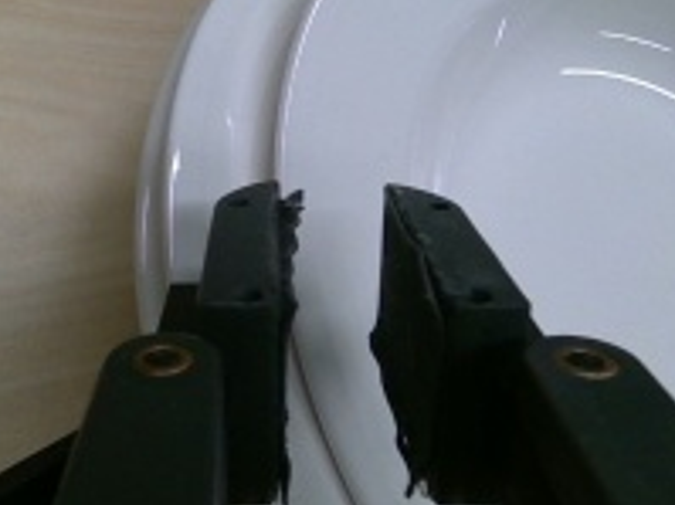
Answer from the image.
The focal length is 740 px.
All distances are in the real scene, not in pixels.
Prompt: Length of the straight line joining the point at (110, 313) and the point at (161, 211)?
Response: Roughly 5.2 cm

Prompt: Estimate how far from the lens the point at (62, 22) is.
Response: Roughly 16.4 cm

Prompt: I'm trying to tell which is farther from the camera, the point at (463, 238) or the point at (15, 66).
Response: The point at (15, 66)

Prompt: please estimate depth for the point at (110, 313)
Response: Roughly 14.4 cm

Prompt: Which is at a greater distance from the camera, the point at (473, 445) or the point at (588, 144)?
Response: The point at (588, 144)

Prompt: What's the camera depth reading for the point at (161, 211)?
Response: Roughly 10.0 cm

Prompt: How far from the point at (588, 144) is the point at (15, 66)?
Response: Roughly 14.6 cm

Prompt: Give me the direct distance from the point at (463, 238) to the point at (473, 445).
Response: Roughly 2.5 cm

